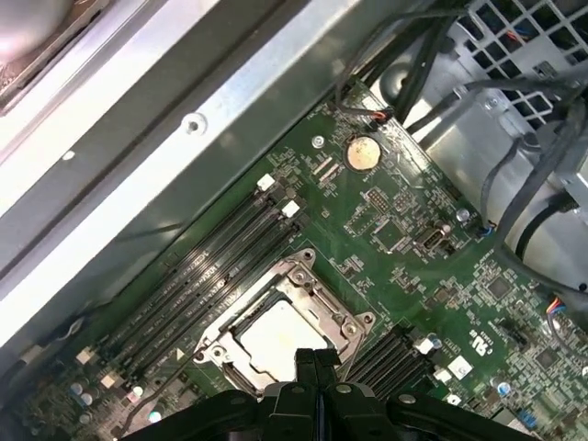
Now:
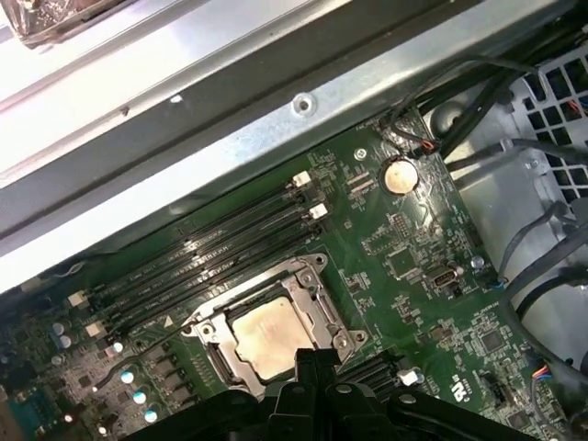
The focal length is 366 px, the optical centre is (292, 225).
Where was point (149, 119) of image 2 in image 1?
[49, 182]
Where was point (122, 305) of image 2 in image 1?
[131, 349]
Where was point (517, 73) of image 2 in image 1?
[450, 19]
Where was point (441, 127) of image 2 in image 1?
[392, 92]
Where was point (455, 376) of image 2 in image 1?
[472, 331]
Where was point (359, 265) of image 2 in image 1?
[348, 249]
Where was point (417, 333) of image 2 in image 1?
[423, 300]
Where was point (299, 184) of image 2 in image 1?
[264, 188]
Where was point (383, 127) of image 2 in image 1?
[333, 109]
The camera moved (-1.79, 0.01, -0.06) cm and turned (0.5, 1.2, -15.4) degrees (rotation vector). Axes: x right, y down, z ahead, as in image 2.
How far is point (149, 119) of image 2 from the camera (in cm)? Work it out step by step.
In image 1: (49, 182)
Lens distortion: small
Without the rotation = (49, 182) rotated by (-0.5, -1.2, 15.4) degrees = (58, 120)
Parallax in x = 58 − 149 = -91 px
Pixels from centre = 58 − 292 = -234 px
Depth = (focal length × move right − pixels from centre × move ahead) / parallax = (366 × (-1.79) − (-234) × (-0.06)) / (-91) = (-655.14 − 14.04) / (-91) = -669.18 / (-91) = 7.4 cm
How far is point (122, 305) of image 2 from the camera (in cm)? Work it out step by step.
In image 1: (131, 349)
Lens distortion: small
Without the rotation = (131, 349) rotated by (-0.5, -1.2, 15.4) degrees = (93, 305)
Parallax in x = 93 − 122 = -29 px
Pixels from centre = 93 − 292 = -199 px
Depth = (focal length × move right − pixels from centre × move ahead) / parallax = (366 × (-1.79) − (-199) × (-0.06)) / (-29) = (-655.14 − 11.94) / (-29) = -667.08 / (-29) = 23.0 cm
